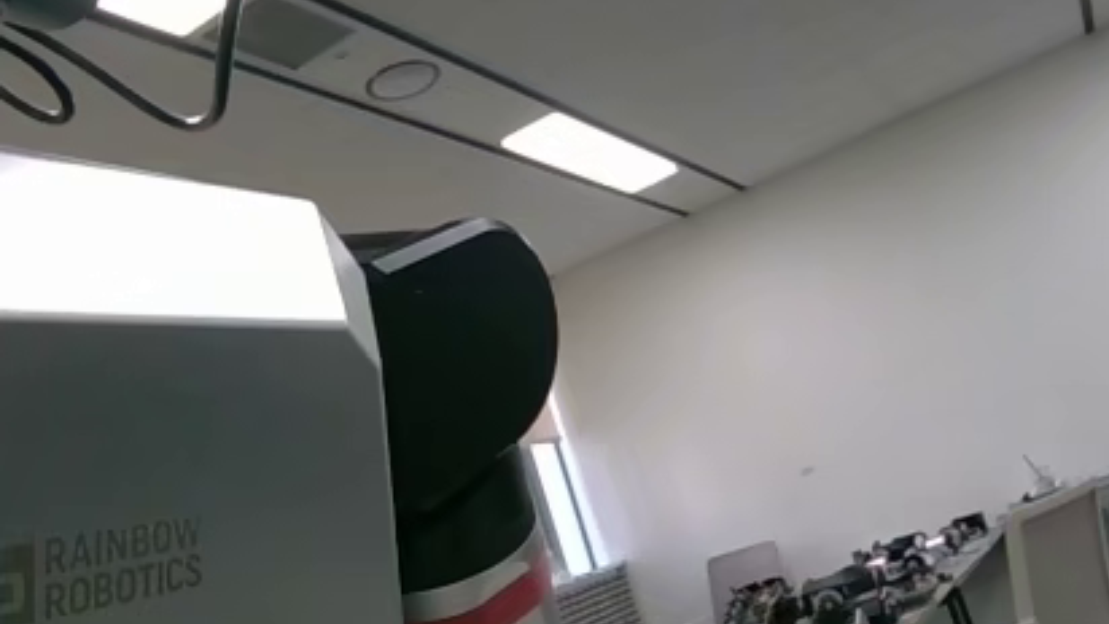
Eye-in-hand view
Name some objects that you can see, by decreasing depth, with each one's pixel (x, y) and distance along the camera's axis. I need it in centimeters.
rectangular ceiling light: [582, 149], 470.8 cm
black robot part: [488, 517], 44.7 cm
black robot part: [464, 313], 40.2 cm

